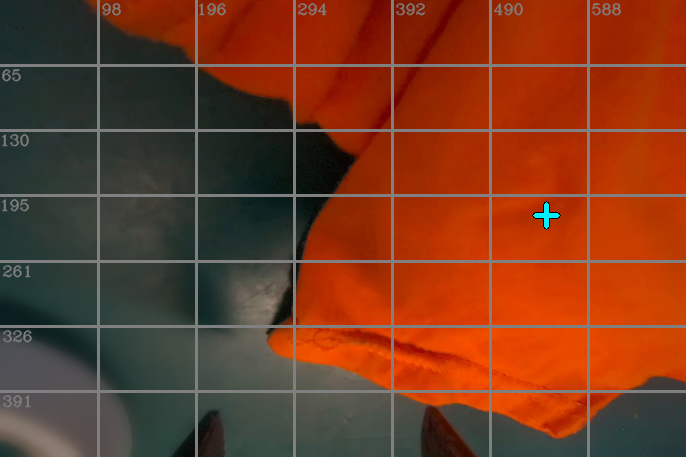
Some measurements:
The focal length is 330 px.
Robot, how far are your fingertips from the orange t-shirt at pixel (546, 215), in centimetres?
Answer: Something like 8.3 cm.
